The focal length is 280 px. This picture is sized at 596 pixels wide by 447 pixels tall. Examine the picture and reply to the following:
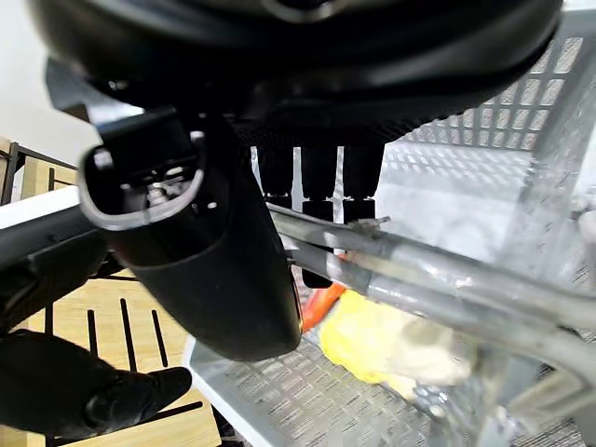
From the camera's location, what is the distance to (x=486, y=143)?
31.1 cm

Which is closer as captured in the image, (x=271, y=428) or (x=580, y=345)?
(x=580, y=345)

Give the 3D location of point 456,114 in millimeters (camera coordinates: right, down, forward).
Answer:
(35, -26, 62)

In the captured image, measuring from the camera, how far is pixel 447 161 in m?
0.342

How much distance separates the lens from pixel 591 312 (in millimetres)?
73

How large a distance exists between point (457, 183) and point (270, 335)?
33.8 centimetres

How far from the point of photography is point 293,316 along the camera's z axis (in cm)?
8.1

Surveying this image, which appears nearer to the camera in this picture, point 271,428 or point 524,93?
point 524,93

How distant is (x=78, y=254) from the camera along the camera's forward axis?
151mm

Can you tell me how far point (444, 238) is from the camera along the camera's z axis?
33.9cm

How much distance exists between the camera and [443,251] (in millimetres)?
87

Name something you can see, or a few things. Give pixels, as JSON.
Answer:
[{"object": "basket handle", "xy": [438, 278]}]

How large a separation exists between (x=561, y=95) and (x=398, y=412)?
317 mm

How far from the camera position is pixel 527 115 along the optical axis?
241mm

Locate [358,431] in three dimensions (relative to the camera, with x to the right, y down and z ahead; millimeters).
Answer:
(60, 198, 278)

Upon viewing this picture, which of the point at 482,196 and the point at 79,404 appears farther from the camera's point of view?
the point at 482,196

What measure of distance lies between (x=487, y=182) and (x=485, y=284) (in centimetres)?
29.5
